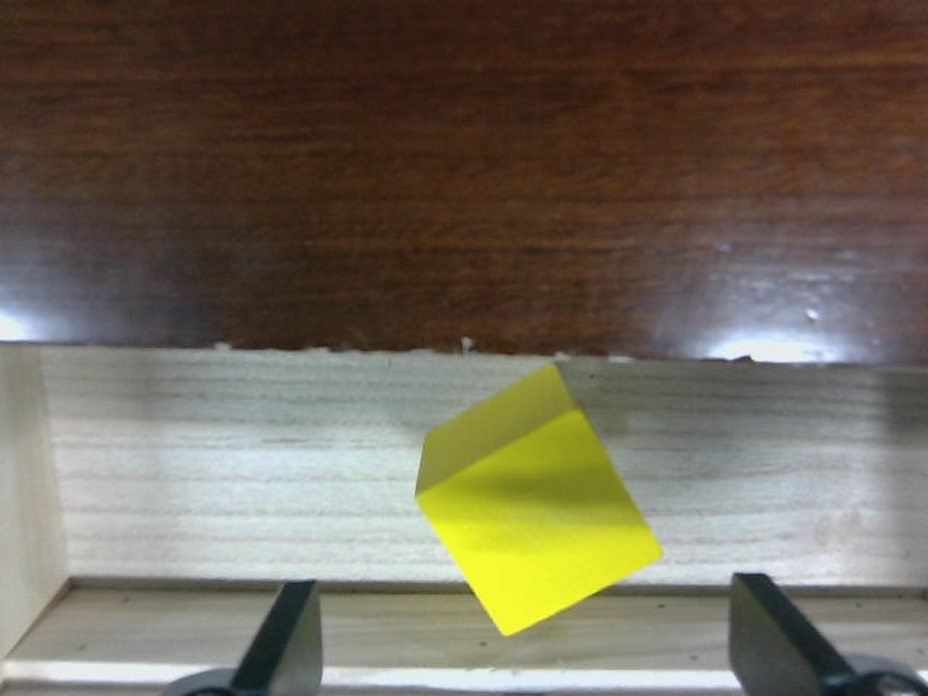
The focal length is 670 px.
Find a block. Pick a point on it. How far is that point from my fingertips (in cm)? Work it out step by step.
Where the fingertips would meet: at (520, 591), depth ≈ 16.0 cm
Block: at (537, 515), depth ≈ 17.8 cm
Ahead = object depth - fingertip depth = 17.8 - 16.0 = 1.8 cm
Right of the fingertips ≈ 0.6 cm
Down from the fingertips ≈ -1.4 cm
Straight-line distance = √(ahead² + right² + down²) = √(1.8² + 0.6² + (-1.4)²) = 2.4 cm
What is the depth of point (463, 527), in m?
0.178
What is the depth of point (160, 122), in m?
0.119
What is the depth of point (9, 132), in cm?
11.9
